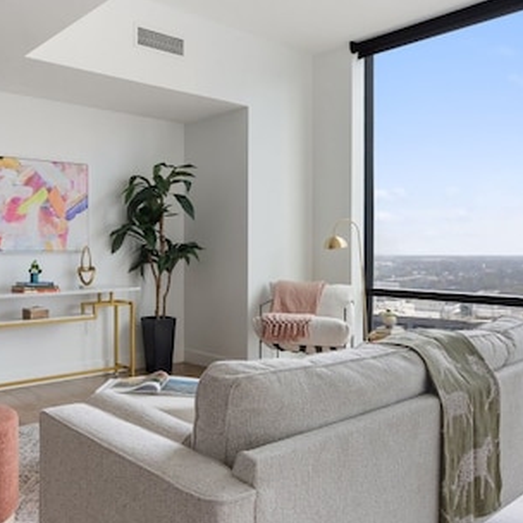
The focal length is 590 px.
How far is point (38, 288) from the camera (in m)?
4.570
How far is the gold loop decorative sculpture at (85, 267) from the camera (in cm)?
505.5
